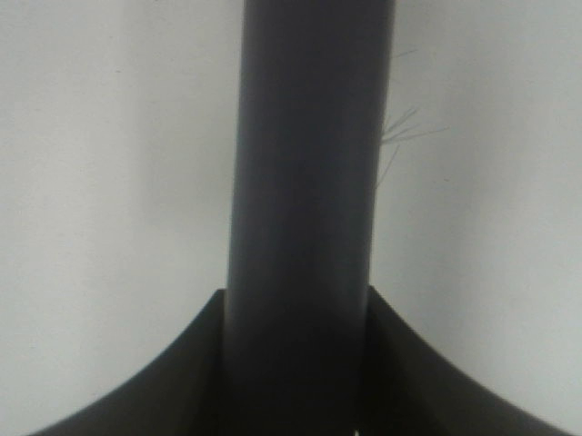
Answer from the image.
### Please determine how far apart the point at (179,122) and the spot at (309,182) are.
11.3cm

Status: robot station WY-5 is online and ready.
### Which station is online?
WY-5

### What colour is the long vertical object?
Dark grey, almost black

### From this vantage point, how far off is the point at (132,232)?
18.9cm

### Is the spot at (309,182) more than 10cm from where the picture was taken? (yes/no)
No

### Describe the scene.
A long, dark, blurry bar-like object runs vertically through the middle of the view against a pale grey surface. Its lower end sits between the dark gripper fingers at the bottom edge. A few thin dark lines are visible on the surface to the right of it.

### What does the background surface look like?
It is a plain, pale grey surface with a few thin dark marks on it.

